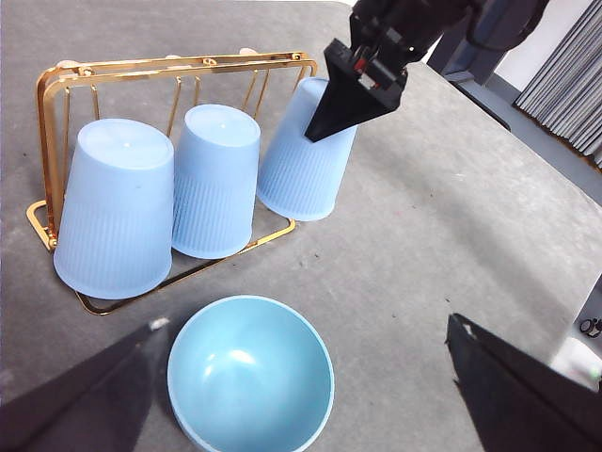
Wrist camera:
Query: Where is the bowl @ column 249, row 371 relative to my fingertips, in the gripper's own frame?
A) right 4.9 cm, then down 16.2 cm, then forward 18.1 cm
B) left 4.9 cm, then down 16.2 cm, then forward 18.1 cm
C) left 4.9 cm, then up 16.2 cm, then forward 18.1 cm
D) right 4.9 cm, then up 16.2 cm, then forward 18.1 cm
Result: B
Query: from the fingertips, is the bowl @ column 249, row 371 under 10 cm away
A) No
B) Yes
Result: A
